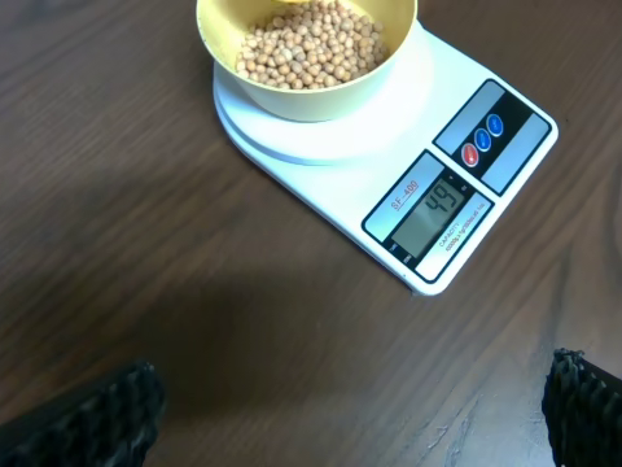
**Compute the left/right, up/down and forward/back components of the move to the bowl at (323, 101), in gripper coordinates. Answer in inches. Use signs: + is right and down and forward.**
[-0.7, -1.5, 6.2]

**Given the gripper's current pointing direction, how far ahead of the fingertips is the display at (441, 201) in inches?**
6.6

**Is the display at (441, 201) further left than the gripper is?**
No.

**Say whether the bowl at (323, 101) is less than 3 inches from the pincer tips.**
No.

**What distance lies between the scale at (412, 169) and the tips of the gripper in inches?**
7.3

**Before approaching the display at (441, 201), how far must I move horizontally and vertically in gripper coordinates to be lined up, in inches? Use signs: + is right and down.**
[2.0, 0.9]

